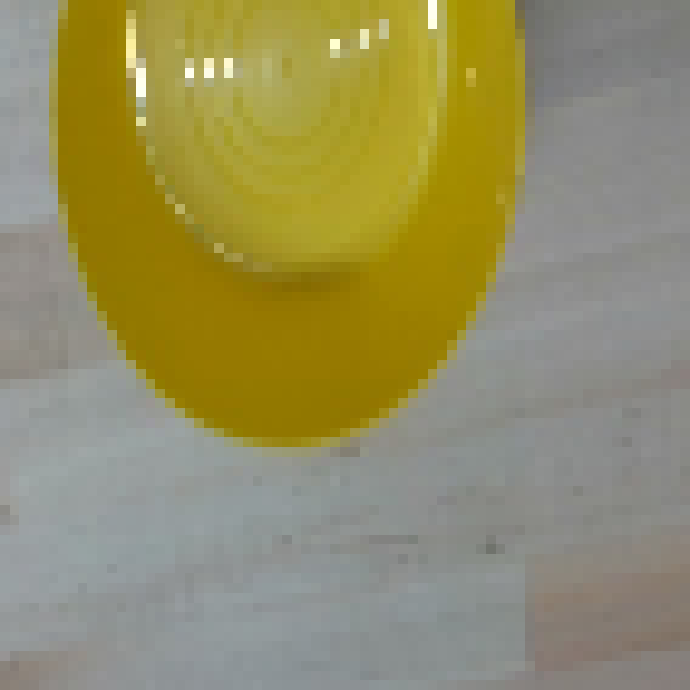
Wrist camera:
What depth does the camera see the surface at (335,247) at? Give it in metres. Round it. 0.34 m
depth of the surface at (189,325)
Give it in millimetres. 327 mm
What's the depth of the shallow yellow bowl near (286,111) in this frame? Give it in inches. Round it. 13 in
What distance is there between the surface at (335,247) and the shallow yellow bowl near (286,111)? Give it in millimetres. 32 mm
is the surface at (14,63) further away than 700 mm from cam no
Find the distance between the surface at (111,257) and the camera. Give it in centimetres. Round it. 31 cm
